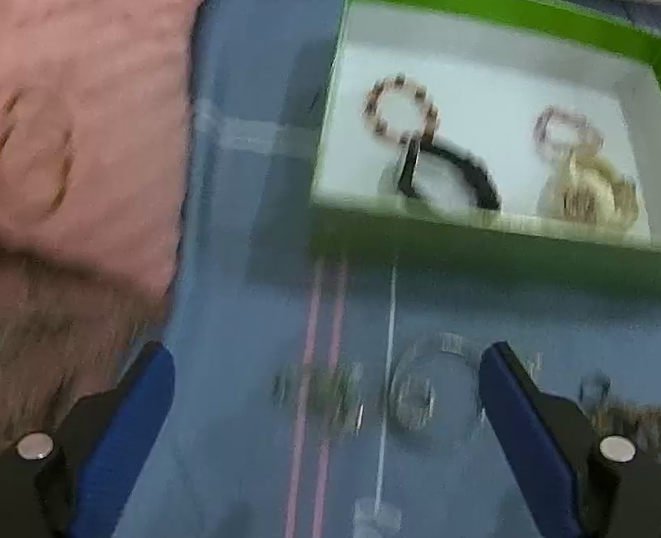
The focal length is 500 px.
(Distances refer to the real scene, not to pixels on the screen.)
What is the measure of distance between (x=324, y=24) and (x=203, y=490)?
36.0cm

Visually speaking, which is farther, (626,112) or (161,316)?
(626,112)

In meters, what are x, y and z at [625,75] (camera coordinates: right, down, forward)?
(0.259, -0.162, 0.355)

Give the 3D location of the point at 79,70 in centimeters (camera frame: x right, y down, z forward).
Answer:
(-12.8, -9.8, 21.5)

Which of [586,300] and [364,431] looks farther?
[586,300]

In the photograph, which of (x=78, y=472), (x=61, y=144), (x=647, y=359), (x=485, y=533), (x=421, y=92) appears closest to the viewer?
(x=78, y=472)

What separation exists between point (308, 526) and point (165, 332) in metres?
0.135

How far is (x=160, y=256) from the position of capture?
0.263 meters

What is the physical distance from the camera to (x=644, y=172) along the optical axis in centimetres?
34.0

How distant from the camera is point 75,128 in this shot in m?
0.209

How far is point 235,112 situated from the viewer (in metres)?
0.341

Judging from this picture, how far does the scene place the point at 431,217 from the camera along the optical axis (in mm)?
236

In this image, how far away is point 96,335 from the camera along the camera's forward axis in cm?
24.6

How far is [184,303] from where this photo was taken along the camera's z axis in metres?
0.281

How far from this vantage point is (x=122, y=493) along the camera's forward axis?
0.265 feet

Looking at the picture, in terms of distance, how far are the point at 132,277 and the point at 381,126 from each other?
7.69 inches

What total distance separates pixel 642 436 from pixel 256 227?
0.927 feet
